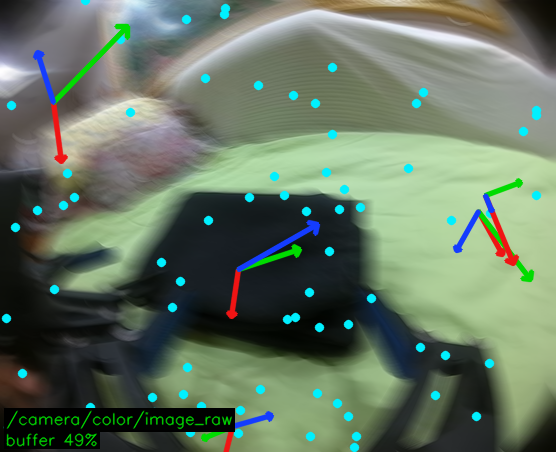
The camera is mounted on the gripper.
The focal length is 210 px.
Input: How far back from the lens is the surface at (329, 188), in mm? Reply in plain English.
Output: It's 312 millimeters away.
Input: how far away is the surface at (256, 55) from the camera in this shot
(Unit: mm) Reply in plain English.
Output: The camera is 370 millimeters from the surface at (256, 55).
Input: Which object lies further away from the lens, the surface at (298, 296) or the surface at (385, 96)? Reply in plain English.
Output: Farther: the surface at (385, 96)
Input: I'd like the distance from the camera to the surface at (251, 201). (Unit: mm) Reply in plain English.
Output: It's about 199 millimeters away.
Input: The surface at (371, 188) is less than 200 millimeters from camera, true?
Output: No.
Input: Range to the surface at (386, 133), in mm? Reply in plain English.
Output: 361 millimeters or so.
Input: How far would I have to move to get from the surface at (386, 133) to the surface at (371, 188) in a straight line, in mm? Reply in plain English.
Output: Somewhere around 179 millimeters.
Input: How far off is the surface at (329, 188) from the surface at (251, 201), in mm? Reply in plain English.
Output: About 157 millimeters, straight-line.
